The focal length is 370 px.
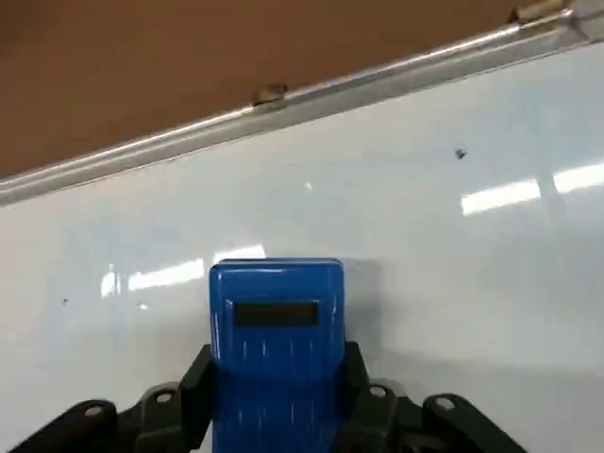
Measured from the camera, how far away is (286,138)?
0.176 meters

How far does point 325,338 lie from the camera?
12.9cm

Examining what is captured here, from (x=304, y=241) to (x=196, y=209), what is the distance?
60 mm

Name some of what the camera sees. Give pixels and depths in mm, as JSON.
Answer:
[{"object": "eraser", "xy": [276, 330], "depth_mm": 129}]

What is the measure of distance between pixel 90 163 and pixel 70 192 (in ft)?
0.070

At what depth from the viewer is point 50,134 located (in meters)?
0.237

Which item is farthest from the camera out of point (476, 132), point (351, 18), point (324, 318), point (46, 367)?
point (46, 367)

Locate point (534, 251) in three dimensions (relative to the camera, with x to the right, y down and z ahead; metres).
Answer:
(0.090, 0.009, 0.141)

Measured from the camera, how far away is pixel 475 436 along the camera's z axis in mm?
87

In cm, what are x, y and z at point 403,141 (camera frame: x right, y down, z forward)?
(4.4, -3.8, 16.0)

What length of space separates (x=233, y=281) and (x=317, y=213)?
2.19 inches

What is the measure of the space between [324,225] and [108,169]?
0.132 metres

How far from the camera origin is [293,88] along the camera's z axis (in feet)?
0.623

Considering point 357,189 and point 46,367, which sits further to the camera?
point 46,367

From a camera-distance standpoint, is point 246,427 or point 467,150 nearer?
point 246,427

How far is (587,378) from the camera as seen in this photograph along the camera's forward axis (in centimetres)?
13.2

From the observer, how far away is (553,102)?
144 mm

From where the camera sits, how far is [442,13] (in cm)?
17.0
